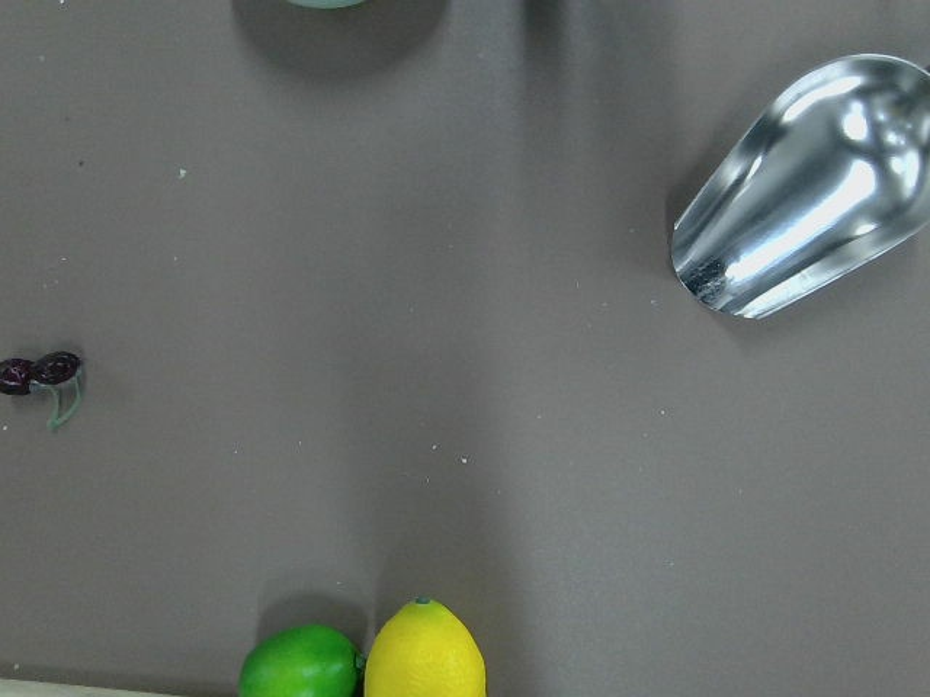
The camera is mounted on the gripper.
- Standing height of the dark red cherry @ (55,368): 22 mm
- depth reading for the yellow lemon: 350 mm
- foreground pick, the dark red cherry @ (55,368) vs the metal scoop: the metal scoop
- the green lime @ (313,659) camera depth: 366 mm
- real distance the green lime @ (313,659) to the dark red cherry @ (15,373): 248 mm
